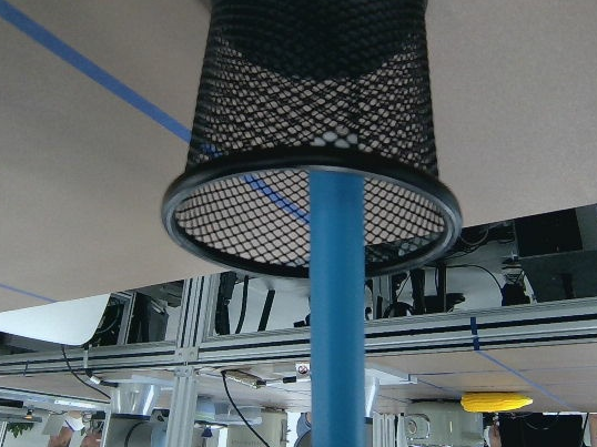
Prompt: I'm trying to figure out if the spot at pixel 567,342 or the spot at pixel 557,87 is closer to the camera. Which?
Response: The spot at pixel 557,87

Prompt: I'm trying to figure out if the spot at pixel 324,390 or the spot at pixel 95,153 is closer to the camera. Which?
Response: The spot at pixel 324,390

Prompt: I'm trying to figure out if the spot at pixel 82,97 or the spot at pixel 32,2 is closer to the camera. Which?
Response: The spot at pixel 32,2

Prompt: Taking depth into account, what's the distance between the spot at pixel 575,395 and the spot at pixel 32,2? (in inches)
Response: Roughly 65.1in

Prompt: Give the depth of the spot at pixel 575,395 relative to the camera. (in inches)
Response: Roughly 57.9in

Prompt: Now find how far the spot at pixel 567,342 is from the spot at pixel 95,153. (in inches)
Response: Roughly 32.7in

